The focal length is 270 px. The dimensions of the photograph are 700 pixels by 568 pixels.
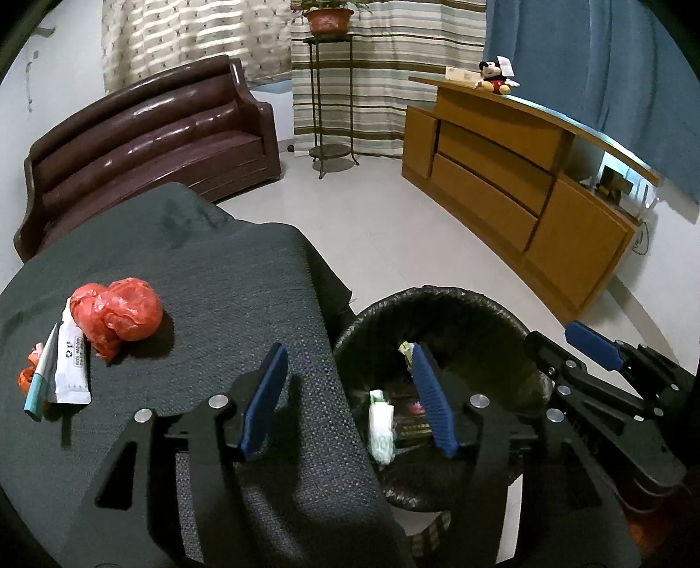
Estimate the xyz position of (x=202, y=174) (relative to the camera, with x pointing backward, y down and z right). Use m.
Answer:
(-1.302, -0.626, -0.862)

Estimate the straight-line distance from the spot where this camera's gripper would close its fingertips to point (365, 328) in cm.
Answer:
16.5

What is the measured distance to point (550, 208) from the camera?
73.0 cm

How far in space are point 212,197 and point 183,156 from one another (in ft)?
1.15

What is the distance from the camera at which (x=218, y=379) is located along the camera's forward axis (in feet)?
0.42

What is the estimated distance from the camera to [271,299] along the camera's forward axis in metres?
0.17

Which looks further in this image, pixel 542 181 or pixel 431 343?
pixel 542 181

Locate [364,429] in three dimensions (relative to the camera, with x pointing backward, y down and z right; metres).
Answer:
(-0.279, 0.170, 0.015)

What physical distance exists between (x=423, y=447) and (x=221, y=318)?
0.868 ft

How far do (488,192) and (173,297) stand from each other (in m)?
1.17

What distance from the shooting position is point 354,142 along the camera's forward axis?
70.85 inches

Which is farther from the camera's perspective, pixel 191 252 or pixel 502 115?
pixel 502 115

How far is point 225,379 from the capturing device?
0.13m

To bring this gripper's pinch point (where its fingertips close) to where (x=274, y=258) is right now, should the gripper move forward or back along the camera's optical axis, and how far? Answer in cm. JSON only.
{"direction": "forward", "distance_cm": 6.8}

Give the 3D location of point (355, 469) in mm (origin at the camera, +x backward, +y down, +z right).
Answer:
(-98, 82, 1)

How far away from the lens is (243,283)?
0.18 metres

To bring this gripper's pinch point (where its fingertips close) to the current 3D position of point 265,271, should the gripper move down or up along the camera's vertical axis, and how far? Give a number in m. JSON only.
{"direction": "up", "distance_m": 0.043}

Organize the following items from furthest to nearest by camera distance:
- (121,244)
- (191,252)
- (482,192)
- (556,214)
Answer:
1. (482,192)
2. (556,214)
3. (121,244)
4. (191,252)

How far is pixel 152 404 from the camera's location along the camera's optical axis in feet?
0.37

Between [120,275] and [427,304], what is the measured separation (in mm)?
338

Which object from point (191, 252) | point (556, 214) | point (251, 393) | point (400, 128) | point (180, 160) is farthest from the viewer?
point (400, 128)

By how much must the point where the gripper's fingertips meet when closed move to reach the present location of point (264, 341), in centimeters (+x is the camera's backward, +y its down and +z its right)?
(-1.7, -0.1, -5.0)

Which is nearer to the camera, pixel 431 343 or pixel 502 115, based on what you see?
pixel 431 343

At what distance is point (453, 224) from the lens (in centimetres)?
126.9

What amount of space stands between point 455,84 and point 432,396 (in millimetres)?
1197

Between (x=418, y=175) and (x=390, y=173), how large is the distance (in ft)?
0.93

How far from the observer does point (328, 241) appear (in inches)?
46.91
